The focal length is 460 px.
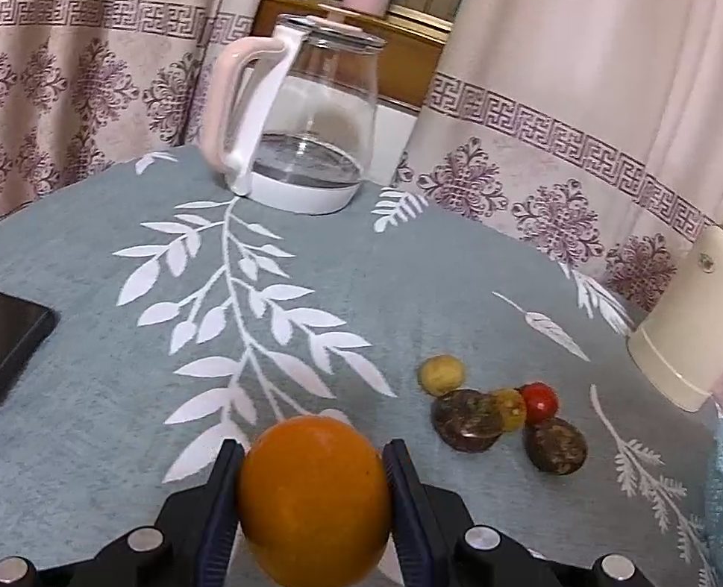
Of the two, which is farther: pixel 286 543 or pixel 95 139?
pixel 95 139

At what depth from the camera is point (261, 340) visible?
272 mm

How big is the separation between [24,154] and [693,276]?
97.8cm

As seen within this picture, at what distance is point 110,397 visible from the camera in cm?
19.4

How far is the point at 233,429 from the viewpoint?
20.8 cm

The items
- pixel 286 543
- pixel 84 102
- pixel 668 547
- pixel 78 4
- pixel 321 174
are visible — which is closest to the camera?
pixel 286 543

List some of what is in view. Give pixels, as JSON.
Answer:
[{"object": "glass kettle", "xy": [301, 119]}]

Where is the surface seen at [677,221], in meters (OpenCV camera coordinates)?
(0.498, -0.123, 0.589)

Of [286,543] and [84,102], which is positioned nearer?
[286,543]

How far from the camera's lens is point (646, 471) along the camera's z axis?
0.949 ft

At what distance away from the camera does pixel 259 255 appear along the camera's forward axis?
13.72 inches

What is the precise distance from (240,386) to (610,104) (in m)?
0.593

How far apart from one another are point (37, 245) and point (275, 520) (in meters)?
0.281

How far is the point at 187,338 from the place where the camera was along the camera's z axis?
248 mm

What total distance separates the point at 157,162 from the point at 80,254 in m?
0.192

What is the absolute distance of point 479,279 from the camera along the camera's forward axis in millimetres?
448

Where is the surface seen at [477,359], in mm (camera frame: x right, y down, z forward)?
(87, 48, 331)

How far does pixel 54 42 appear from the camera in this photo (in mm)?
501
